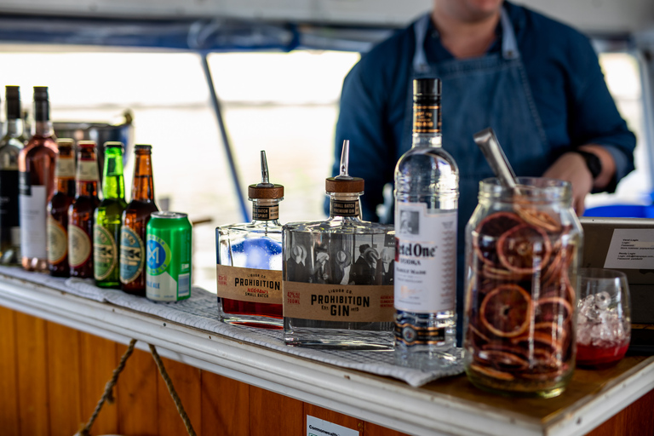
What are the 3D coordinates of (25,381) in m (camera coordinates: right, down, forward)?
(-0.67, 0.36, 1.44)

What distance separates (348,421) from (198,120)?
12.7 ft

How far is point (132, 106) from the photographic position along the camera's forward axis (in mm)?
4363

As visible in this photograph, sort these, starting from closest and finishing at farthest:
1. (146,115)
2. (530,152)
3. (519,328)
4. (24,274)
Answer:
(519,328) < (24,274) < (530,152) < (146,115)

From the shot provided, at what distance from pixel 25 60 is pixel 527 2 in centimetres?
354

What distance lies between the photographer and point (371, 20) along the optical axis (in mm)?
4391

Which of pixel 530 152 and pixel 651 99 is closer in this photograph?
pixel 530 152

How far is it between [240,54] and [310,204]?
1.62 metres

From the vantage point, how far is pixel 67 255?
129 centimetres

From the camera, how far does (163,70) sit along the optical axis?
422cm

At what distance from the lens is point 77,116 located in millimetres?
4098

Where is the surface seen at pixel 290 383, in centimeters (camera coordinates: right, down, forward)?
(-5, 23, 89)

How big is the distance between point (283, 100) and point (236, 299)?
12.6ft

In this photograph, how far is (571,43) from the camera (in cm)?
184

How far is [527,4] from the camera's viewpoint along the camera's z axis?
4965 millimetres

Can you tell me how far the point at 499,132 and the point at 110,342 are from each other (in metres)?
1.21

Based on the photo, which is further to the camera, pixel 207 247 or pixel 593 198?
pixel 593 198

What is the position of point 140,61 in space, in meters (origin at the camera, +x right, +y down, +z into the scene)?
(-1.18, -0.99, 4.12)

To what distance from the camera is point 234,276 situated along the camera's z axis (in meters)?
0.96

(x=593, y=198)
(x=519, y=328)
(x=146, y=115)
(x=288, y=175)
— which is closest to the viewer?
(x=519, y=328)

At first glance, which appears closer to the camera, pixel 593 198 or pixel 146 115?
pixel 146 115

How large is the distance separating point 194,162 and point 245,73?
0.91m

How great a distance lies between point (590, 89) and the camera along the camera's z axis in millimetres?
1846
